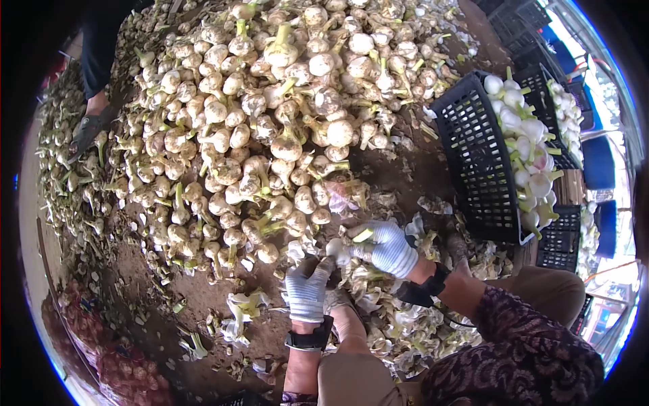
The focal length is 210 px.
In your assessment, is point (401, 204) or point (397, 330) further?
point (401, 204)

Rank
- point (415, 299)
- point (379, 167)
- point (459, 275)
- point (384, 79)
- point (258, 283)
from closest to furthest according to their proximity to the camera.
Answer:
point (459, 275) < point (415, 299) < point (384, 79) < point (258, 283) < point (379, 167)

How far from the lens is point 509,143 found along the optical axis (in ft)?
1.091

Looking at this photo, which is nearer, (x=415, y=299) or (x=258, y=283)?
(x=415, y=299)

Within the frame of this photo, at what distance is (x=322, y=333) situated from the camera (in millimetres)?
308

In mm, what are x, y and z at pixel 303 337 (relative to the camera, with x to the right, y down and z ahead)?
(-46, 193, 278)

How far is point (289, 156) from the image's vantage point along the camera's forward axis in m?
0.390

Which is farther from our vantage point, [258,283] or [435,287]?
[258,283]

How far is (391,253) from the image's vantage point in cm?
30.6

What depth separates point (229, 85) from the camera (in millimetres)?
332

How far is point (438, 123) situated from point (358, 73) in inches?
12.49

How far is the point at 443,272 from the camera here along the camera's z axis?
0.290 metres

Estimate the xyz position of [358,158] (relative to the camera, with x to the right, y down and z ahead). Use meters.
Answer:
(0.065, -0.135, 0.511)

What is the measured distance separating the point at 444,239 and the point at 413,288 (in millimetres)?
289

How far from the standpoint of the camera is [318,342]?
0.291 m

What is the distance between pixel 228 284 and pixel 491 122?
75.1cm

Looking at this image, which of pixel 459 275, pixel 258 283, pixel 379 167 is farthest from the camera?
pixel 379 167

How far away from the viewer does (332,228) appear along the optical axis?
1.671 ft

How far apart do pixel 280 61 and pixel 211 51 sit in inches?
6.61

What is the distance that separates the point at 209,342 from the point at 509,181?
89.3 centimetres

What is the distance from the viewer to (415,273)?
12.09 inches

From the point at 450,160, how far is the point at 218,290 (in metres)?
0.747

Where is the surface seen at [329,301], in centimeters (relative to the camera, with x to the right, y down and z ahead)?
(-0.9, 21.3, 46.8)
